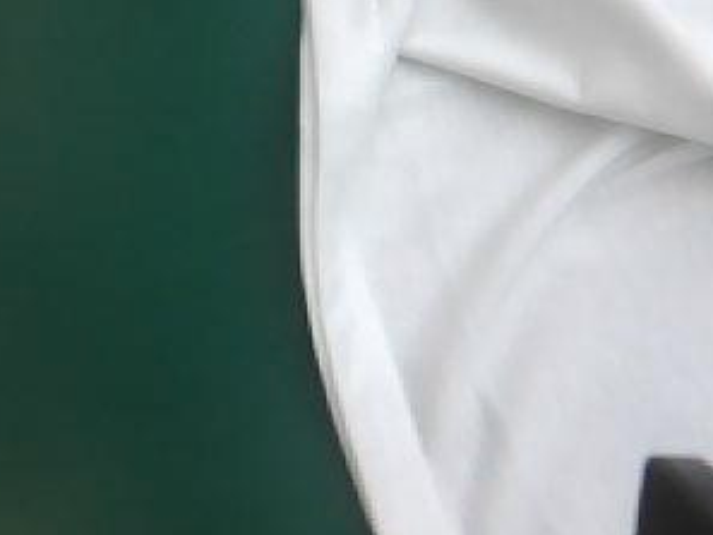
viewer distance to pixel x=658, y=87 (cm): 36
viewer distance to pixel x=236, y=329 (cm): 36
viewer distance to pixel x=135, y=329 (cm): 36
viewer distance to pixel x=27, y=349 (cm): 36
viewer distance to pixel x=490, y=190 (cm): 36
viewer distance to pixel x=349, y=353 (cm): 35
